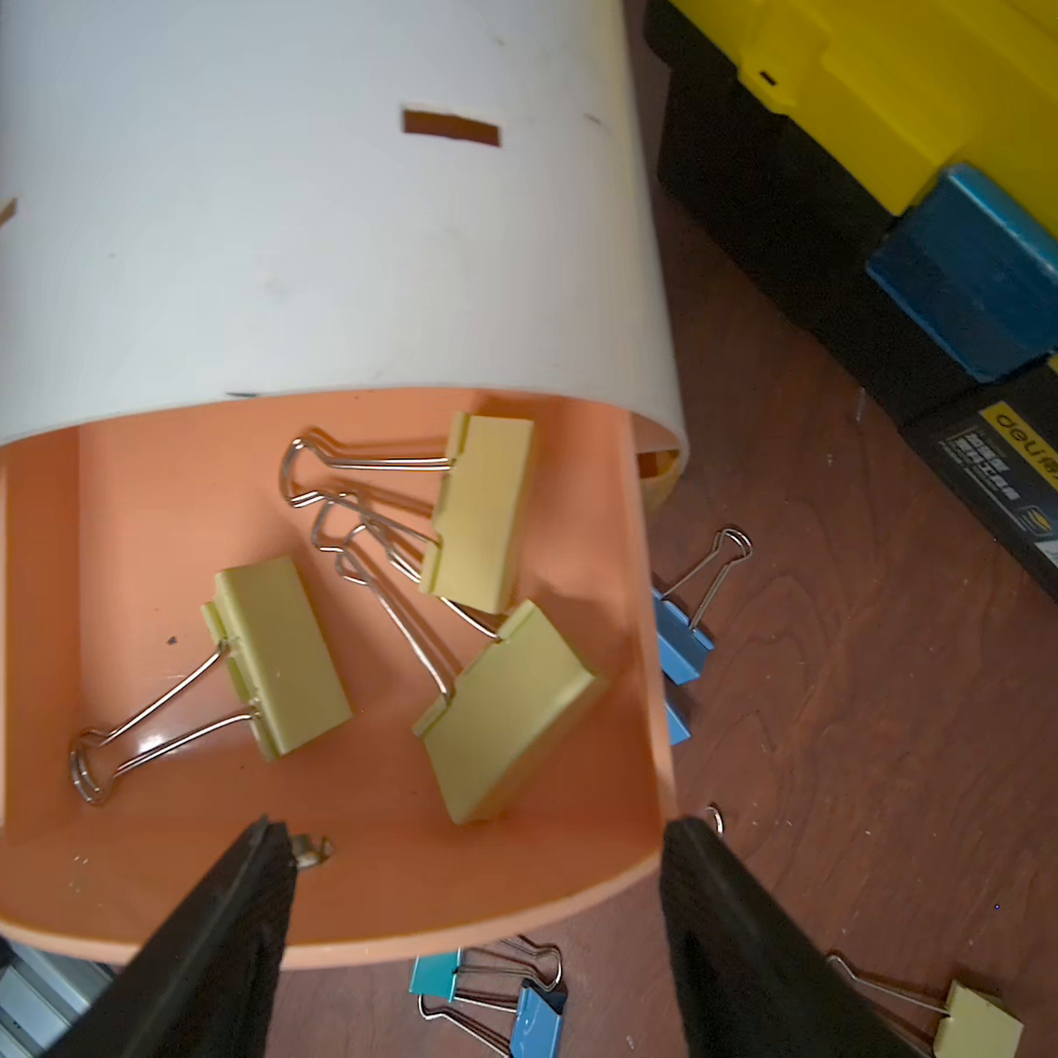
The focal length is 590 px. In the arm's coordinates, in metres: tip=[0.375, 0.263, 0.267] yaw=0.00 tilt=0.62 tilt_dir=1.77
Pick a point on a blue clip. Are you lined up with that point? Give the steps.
Blue clip: pixel (685, 644)
Where the gripper would land if it went straight down: (514, 769)
Offset right in the picture ≈ 0.078 m
Offset up in the picture ≈ 0.021 m
Picture right, in the arm's axes = (cos(yaw), sin(yaw)) = (cos(0.00), sin(0.00)) = (1.000, 0.000)
Picture up, in the arm's axes = (-sin(yaw), cos(yaw)) = (0.000, 1.000)
Move = offset right × picture right + offset up × picture up = 0.078 × (1.000, 0.000) + 0.021 × (0.000, 1.000) = (0.078, 0.021) m
Target = tip + move = (0.375, 0.263) + (0.078, 0.021) = (0.453, 0.284) m
Distance to move = √(0.078² + 0.021²) = 0.081 m
Lined up (within 0.02 m)? 0.081 ≥ 0.02, so no
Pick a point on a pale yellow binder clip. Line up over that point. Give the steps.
Pale yellow binder clip: pixel (467, 570)
Where the gripper would land if it went straight down: (514, 769)
Offset right in the picture ≈ -0.014 m
Offset up in the picture ≈ 0.047 m
Picture right, in the arm's axes = (cos(yaw), sin(yaw)) = (cos(0.00), sin(0.00)) = (1.000, 0.000)
Picture up, in the arm's axes = (-sin(yaw), cos(yaw)) = (0.000, 1.000)
Move = offset right × picture right + offset up × picture up = -0.014 × (1.000, 0.000) + 0.047 × (0.000, 1.000) = (-0.014, 0.047) m
Target = tip + move = (0.375, 0.263) + (-0.014, 0.047) = (0.361, 0.310) m
Distance to move = √((-0.014)² + 0.047²) = 0.049 m
Lined up to begin with (within 0.02 m)? 0.049 ≥ 0.02, so no
